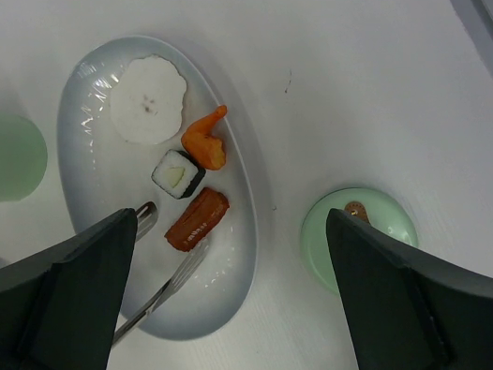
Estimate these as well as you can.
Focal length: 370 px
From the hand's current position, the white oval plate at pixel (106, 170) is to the left.
